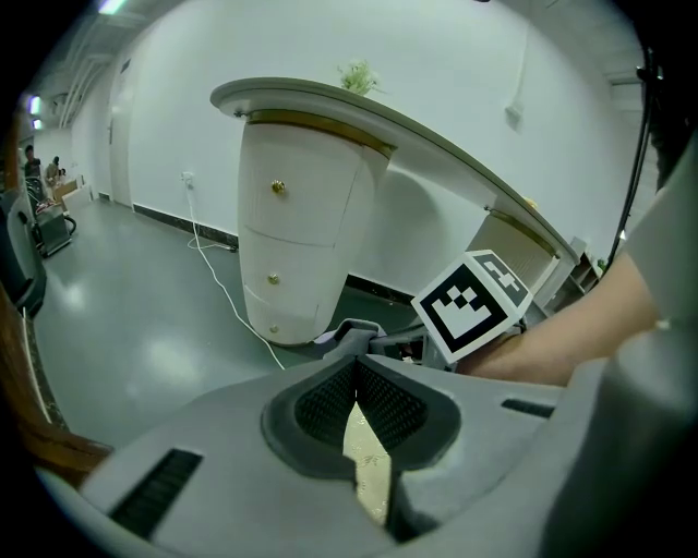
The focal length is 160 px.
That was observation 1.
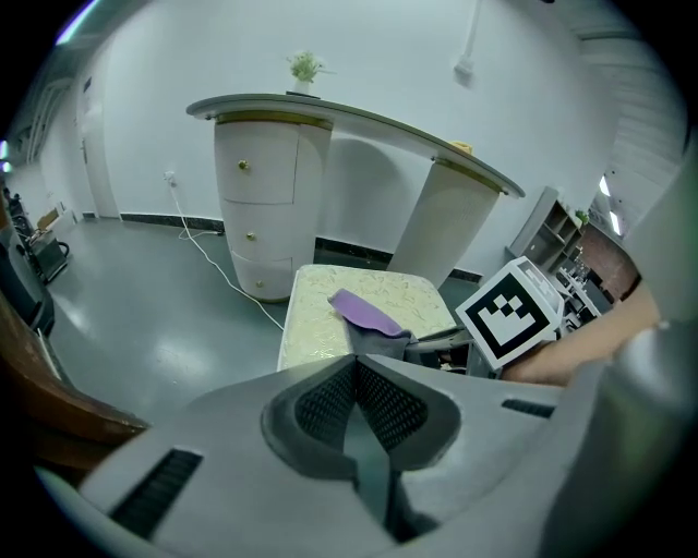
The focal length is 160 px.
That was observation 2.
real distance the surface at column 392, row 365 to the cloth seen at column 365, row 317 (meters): 0.165
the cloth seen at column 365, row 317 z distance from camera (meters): 0.255
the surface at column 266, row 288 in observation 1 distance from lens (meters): 0.427
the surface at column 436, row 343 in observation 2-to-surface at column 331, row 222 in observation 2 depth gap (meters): 0.839
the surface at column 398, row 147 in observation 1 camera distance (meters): 0.287
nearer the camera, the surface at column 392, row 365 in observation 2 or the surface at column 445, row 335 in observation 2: surface at column 392, row 365 in observation 2
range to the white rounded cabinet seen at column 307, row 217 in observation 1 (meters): 0.318
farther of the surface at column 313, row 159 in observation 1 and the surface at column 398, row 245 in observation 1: surface at column 398, row 245 in observation 1
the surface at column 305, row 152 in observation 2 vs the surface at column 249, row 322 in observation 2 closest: surface at column 305, row 152 in observation 2
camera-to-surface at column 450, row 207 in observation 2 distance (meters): 0.486
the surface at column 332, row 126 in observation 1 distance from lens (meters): 0.220
